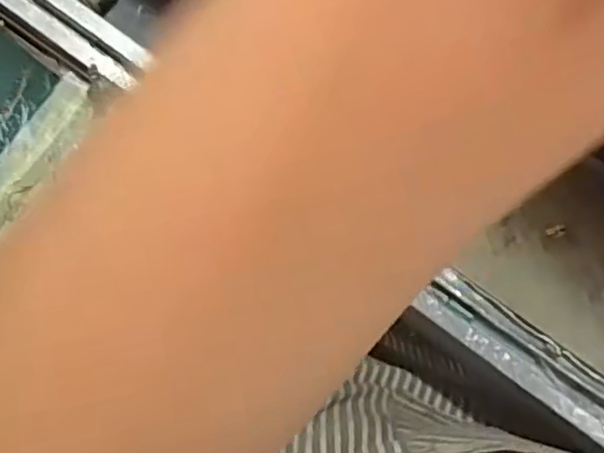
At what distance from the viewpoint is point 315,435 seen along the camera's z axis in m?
0.43

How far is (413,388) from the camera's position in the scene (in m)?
0.53

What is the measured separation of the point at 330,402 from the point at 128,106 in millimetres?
408

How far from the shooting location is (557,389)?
0.45 metres

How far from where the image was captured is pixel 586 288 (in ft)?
1.50

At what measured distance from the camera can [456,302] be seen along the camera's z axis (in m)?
0.46

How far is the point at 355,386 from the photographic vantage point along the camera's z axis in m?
0.49

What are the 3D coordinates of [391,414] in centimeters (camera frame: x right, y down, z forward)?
(6.3, 13.6, 47.4)

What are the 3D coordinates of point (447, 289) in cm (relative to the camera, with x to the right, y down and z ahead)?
(10.1, 4.3, 45.7)

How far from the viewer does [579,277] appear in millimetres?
459

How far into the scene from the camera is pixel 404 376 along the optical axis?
1.742 ft

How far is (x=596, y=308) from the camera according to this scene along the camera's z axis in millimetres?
455

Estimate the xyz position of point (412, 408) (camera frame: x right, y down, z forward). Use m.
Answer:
(0.083, 0.138, 0.497)

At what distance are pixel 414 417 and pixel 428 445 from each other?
0.09m

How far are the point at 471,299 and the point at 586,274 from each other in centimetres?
8.2
